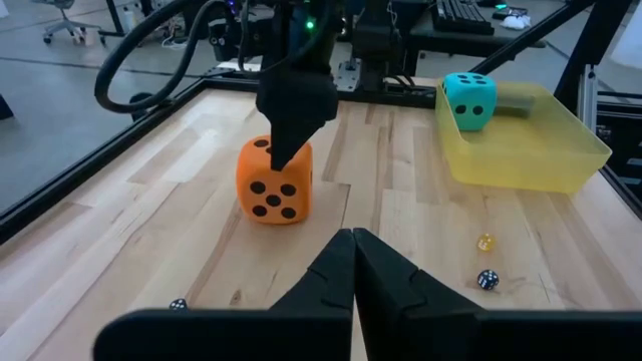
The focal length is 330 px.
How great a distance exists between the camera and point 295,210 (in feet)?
1.212

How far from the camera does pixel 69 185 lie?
16.75 inches

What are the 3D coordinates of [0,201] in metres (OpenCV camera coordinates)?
(-1.776, 0.095, 1.768)

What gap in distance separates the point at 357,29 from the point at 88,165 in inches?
18.76

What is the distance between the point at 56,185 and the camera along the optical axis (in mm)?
414

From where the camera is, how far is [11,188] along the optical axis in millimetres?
1862

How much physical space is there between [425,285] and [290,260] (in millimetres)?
288

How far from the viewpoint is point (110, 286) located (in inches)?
12.38

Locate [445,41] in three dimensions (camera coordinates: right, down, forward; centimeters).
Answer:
(34.7, -40.5, 91.9)

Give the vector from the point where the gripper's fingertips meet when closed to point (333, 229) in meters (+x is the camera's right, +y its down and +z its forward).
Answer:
(0.001, 0.034, 0.272)

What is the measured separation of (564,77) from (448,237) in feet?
1.443

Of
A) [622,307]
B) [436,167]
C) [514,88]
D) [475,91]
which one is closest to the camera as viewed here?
[622,307]

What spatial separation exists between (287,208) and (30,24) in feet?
21.140

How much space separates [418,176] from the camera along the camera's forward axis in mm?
466

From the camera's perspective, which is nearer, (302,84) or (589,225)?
(302,84)

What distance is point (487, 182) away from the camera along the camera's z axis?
1.463 feet

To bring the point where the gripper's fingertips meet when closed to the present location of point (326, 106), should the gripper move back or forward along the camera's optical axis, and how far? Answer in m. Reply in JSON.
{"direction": "forward", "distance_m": 0.141}

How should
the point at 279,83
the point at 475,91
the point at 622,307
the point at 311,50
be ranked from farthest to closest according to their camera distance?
the point at 475,91 > the point at 622,307 > the point at 311,50 > the point at 279,83

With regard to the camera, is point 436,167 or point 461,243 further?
point 436,167

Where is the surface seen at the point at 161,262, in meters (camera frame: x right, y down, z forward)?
(-0.171, 0.082, 0.339)

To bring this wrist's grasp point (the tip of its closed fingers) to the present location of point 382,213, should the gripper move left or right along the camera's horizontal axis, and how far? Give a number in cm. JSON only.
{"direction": "right", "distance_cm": 6.3}

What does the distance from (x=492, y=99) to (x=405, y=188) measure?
236mm

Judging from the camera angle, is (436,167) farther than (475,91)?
No

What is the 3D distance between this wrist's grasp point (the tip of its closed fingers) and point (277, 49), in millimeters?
222

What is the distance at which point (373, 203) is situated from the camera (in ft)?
1.377

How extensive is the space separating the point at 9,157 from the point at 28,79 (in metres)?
1.598

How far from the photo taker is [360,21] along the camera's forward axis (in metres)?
0.564
